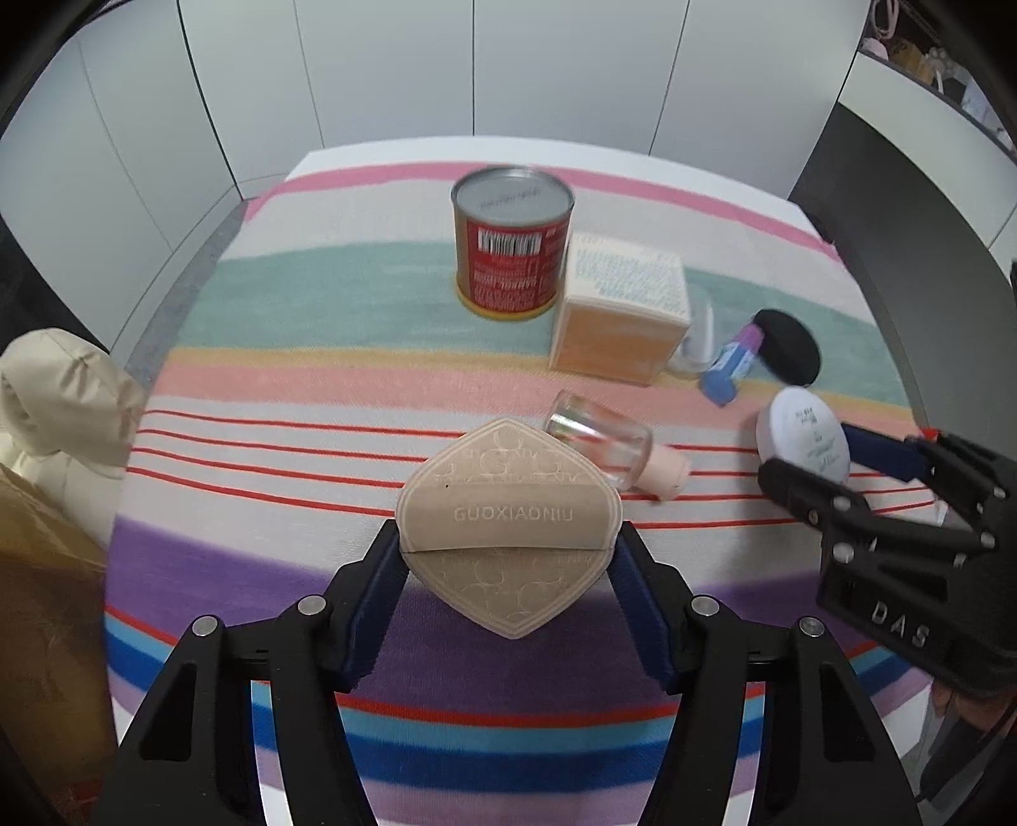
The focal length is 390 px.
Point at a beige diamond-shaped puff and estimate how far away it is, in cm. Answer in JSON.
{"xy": [510, 523], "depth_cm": 11.1}
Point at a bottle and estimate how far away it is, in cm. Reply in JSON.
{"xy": [616, 443], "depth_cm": 14.5}
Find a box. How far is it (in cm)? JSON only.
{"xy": [623, 314], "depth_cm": 13.9}
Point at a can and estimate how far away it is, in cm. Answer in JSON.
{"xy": [513, 213], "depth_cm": 14.6}
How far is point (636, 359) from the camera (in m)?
0.162
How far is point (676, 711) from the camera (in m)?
0.120
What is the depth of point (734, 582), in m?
0.143
